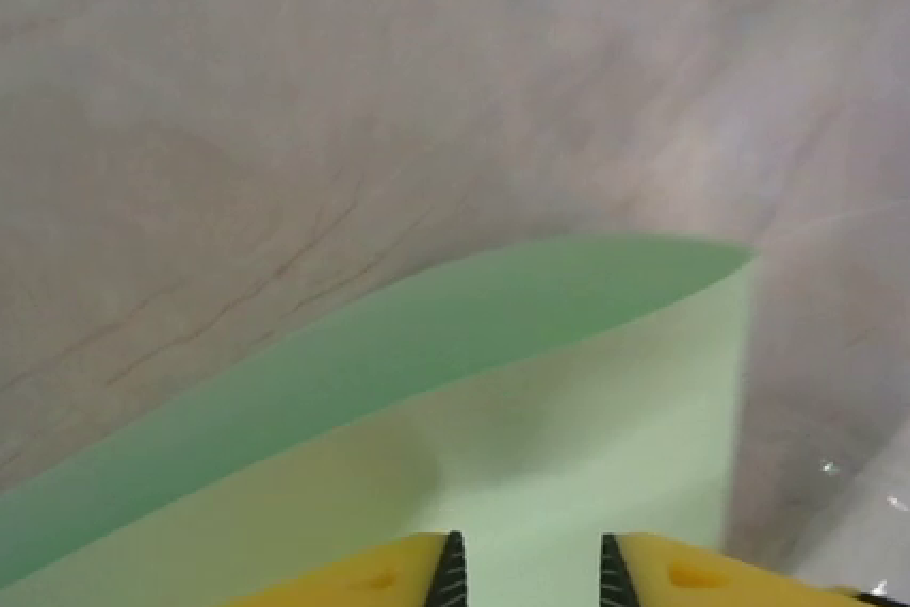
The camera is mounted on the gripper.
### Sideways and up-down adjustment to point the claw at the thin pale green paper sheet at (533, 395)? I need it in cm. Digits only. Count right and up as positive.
(0.0, 0.6)

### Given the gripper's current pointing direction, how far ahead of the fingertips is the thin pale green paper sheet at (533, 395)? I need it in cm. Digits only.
2.6

